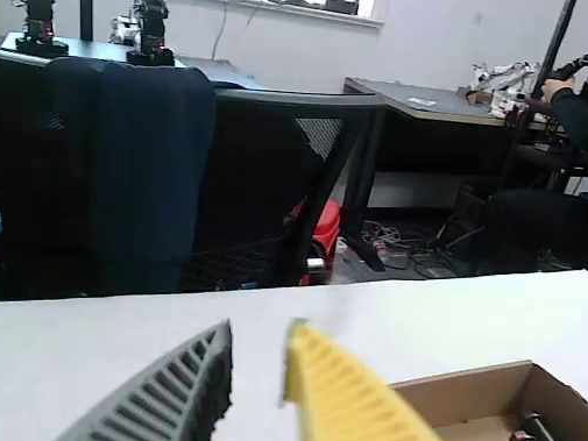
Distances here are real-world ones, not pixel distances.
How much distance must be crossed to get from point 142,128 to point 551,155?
1998 mm

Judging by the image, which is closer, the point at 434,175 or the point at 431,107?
the point at 431,107

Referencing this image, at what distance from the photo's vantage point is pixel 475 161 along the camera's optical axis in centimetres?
270.0

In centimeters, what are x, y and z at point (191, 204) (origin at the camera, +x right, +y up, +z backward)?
(-11.3, 1.8, -57.4)

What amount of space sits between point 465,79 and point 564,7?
51.3 cm

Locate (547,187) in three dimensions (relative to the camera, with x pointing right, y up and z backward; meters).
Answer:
(1.013, 0.130, -2.170)

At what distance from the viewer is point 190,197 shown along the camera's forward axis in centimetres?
56.9

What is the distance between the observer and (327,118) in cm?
66.8

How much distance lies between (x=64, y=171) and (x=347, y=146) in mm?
387

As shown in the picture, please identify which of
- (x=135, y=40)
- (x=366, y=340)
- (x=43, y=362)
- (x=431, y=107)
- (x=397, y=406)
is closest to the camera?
(x=397, y=406)

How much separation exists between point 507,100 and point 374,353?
7.065ft

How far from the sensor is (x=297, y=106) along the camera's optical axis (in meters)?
0.615

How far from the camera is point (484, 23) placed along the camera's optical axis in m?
2.655

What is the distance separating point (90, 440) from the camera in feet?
0.274

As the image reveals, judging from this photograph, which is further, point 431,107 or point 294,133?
point 431,107

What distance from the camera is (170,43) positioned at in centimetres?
221.6

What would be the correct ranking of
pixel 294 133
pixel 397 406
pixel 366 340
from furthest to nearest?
1. pixel 294 133
2. pixel 366 340
3. pixel 397 406

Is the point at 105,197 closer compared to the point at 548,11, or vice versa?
the point at 105,197

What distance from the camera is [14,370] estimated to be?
1.295 feet

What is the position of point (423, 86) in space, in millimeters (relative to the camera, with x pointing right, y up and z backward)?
(643, 668, -2672)

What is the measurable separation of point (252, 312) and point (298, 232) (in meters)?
0.335

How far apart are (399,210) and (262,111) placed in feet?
7.194

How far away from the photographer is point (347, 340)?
499mm
